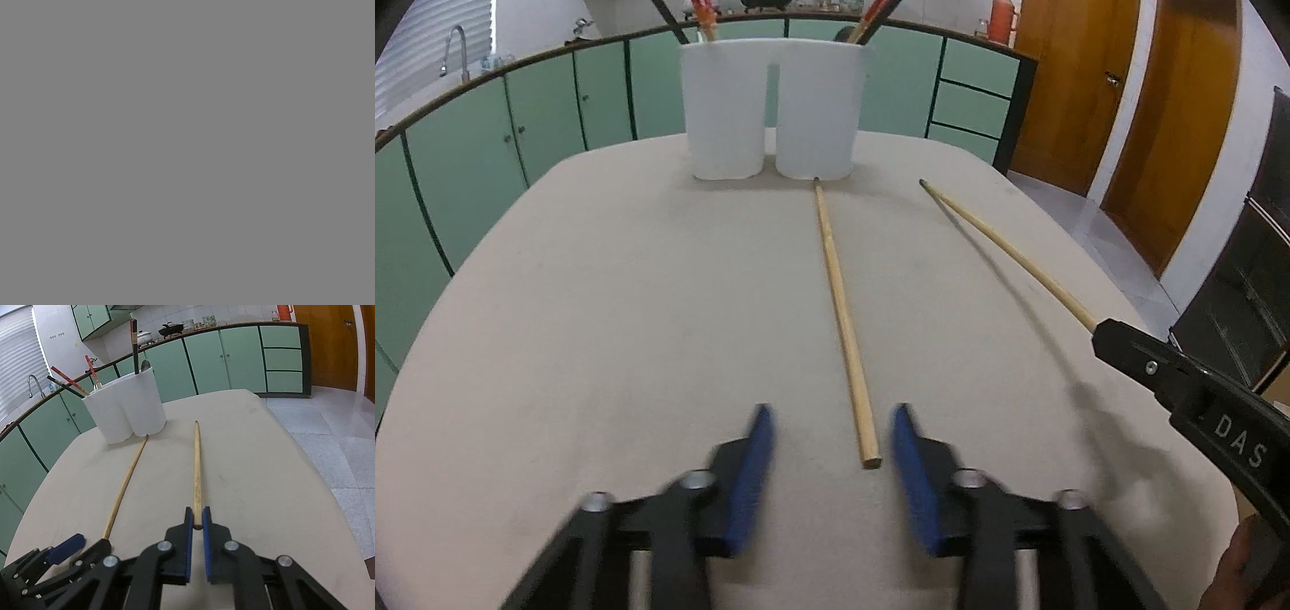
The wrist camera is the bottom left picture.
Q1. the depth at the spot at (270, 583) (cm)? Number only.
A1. 5.6

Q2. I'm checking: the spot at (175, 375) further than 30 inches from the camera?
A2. Yes.

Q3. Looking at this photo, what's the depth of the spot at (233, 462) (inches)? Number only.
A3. 8.3

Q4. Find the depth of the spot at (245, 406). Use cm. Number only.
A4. 33.1

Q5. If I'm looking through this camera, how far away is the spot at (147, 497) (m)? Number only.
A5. 0.204

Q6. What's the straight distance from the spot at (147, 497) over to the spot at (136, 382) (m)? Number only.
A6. 0.193

